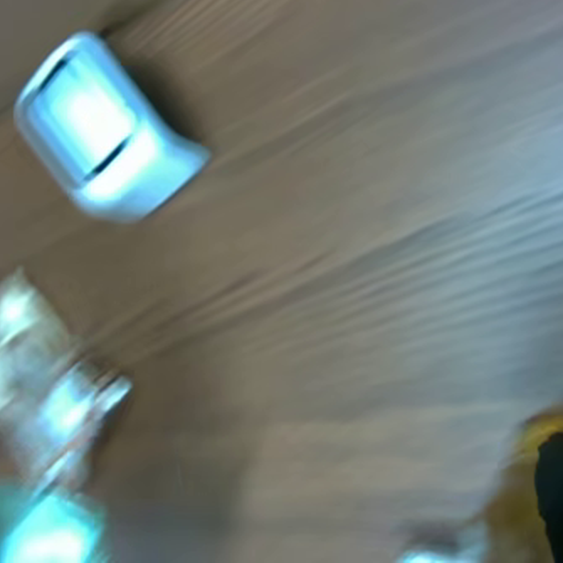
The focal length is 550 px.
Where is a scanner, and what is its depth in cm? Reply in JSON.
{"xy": [105, 126], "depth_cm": 41.4}
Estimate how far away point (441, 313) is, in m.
0.35
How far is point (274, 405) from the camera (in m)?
0.42
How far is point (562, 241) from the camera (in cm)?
31.4
